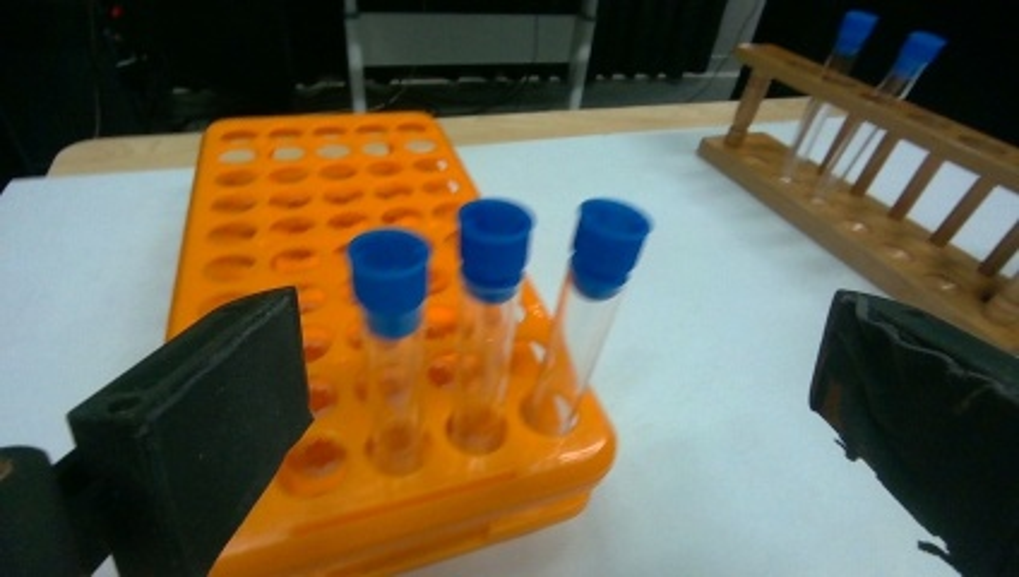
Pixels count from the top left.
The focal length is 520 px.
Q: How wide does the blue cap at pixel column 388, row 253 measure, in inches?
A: About 0.5 in
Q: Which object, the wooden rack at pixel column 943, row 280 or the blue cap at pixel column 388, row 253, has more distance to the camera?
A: The wooden rack
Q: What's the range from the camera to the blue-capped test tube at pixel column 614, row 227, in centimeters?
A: About 11.7 cm
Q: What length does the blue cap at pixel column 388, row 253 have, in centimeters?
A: About 2.2 cm
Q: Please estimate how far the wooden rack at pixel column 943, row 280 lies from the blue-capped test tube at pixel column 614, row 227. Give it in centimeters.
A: About 28.7 cm
